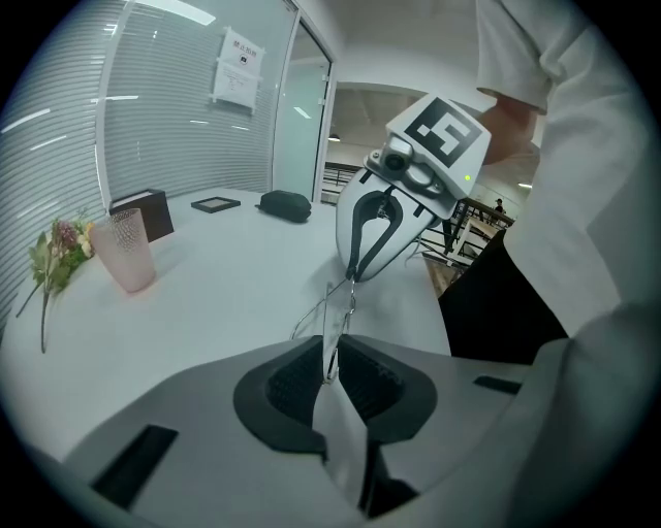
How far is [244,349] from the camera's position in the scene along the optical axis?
11.7cm

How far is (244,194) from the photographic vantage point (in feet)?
1.98

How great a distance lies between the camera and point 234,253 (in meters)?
0.24

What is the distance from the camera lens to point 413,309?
0.19 metres

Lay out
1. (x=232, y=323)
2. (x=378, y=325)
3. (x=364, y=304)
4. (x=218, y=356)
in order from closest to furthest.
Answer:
(x=218, y=356) → (x=232, y=323) → (x=378, y=325) → (x=364, y=304)

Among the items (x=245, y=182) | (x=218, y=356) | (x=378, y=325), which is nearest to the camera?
(x=218, y=356)

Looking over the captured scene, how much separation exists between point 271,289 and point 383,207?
6.65 inches

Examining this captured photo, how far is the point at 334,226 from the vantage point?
1.282 feet

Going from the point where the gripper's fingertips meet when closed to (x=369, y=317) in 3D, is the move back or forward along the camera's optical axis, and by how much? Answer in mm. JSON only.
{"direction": "forward", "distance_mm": 60}

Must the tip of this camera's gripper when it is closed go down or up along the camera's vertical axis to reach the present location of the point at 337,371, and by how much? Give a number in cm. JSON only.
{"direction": "down", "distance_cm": 4.2}

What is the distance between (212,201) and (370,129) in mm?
4933

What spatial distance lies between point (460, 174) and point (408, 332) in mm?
166

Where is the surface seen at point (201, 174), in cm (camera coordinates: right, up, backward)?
(-67.8, 45.9, -62.4)

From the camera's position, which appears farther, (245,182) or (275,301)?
(245,182)

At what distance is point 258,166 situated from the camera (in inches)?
38.88

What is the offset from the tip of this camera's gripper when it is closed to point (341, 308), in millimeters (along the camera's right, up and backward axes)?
(6, -2, -66)

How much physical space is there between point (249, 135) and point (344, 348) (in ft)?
4.10

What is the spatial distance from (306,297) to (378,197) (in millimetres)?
138

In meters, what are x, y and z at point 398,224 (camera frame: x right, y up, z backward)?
(0.067, 0.036, -0.143)

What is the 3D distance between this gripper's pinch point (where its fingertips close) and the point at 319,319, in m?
0.05

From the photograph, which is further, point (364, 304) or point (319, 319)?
point (364, 304)

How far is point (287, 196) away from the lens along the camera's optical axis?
365 mm

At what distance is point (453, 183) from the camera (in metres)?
0.10

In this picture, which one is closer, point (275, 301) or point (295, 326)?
point (295, 326)

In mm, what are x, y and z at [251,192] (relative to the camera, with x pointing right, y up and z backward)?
(-363, 320, -645)

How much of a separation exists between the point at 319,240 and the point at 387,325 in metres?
0.21

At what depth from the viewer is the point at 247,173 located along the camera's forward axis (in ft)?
3.01
